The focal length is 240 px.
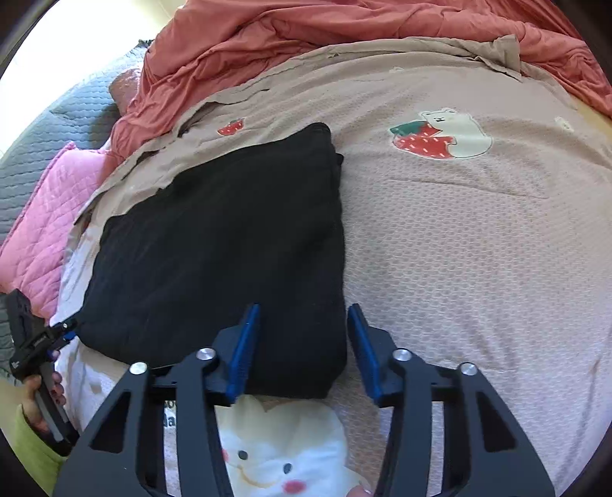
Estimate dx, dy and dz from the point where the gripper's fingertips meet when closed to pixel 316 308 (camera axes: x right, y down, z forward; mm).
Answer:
(6, -6, -5)

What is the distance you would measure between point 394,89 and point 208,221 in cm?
27.6

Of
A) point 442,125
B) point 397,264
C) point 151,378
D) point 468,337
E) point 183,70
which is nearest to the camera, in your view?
point 151,378

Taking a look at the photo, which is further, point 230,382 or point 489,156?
point 489,156

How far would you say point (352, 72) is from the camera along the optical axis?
288 mm

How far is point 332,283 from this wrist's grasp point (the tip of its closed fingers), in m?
0.02

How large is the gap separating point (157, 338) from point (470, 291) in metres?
0.21

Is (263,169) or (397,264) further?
(263,169)

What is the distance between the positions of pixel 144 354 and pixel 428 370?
19.2cm

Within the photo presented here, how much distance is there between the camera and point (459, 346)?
9.4 cm

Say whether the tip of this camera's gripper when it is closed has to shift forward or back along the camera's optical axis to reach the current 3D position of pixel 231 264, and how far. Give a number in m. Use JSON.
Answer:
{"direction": "forward", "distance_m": 0.027}

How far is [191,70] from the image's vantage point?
1.266 feet

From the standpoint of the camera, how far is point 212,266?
0.16 meters

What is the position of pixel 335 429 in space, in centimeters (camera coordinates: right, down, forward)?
(1.7, 9.4, 9.7)

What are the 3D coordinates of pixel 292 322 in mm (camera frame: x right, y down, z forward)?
(-6, 38, 123)

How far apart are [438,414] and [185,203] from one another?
0.27 metres

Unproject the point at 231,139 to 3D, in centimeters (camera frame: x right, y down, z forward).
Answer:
(-10.4, -16.2, 30.1)

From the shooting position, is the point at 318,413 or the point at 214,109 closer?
the point at 318,413

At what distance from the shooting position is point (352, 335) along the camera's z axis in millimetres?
104

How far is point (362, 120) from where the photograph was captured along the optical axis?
21.7 centimetres

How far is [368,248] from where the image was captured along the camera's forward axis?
0.15 m

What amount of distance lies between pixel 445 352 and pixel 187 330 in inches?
6.30

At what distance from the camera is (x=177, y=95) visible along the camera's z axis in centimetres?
41.7

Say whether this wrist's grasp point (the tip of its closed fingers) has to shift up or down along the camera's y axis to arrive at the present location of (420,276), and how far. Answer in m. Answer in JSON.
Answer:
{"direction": "up", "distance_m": 0.022}

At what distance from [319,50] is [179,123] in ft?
1.12

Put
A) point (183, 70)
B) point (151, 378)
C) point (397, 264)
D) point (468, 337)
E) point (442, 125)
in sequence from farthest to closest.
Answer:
point (183, 70), point (442, 125), point (397, 264), point (468, 337), point (151, 378)

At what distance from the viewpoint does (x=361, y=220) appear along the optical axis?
15.9 centimetres
